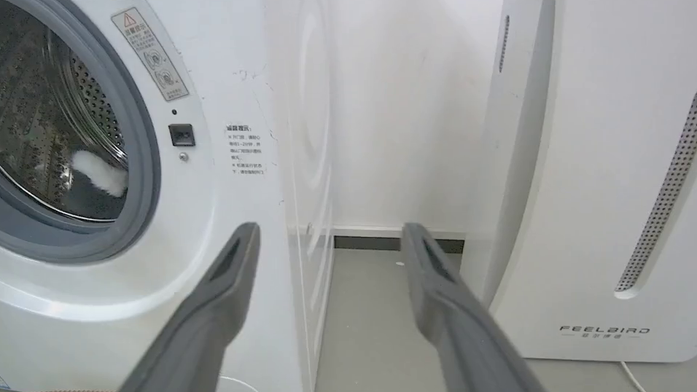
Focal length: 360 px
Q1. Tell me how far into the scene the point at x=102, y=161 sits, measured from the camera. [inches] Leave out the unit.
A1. 20.5

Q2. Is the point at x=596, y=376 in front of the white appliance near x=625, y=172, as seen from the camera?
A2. nope

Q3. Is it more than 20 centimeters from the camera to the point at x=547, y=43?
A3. yep

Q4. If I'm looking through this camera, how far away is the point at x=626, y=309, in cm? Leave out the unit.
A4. 57.8

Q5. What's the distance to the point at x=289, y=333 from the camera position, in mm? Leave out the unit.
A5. 425

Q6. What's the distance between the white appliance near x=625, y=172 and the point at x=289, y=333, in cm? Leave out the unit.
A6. 46.3

